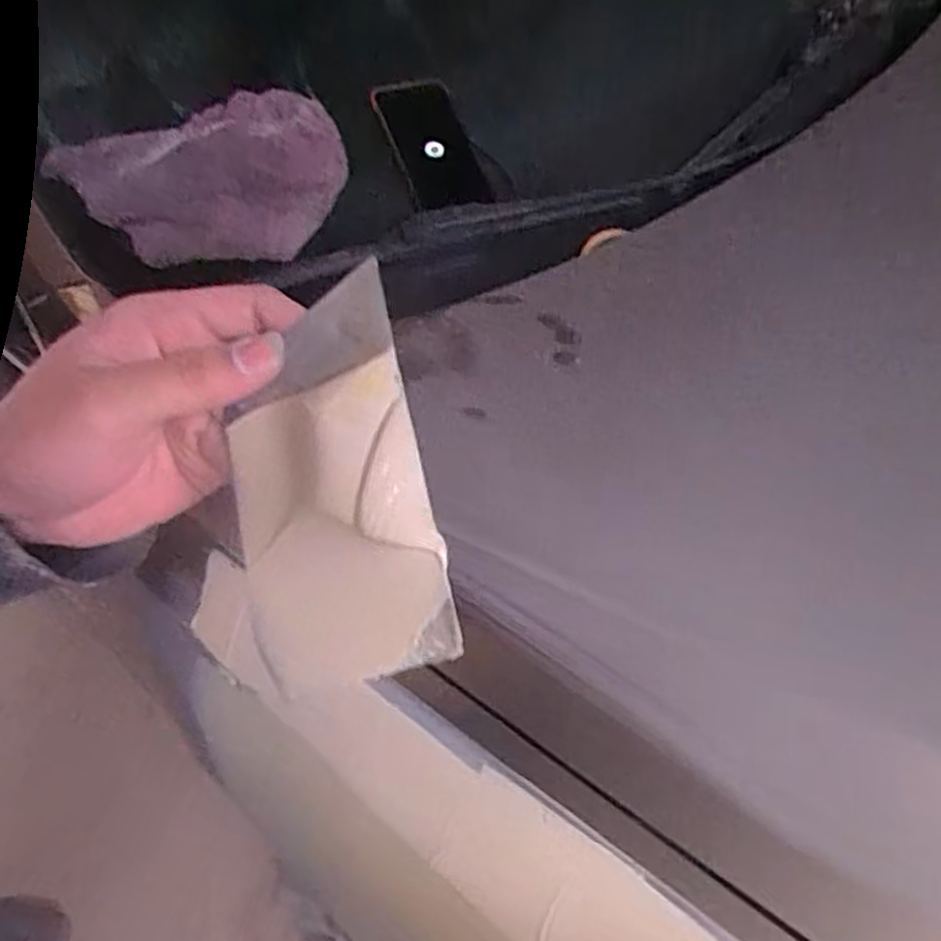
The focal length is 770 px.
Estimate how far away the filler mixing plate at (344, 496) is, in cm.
26.5
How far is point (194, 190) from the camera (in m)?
0.64
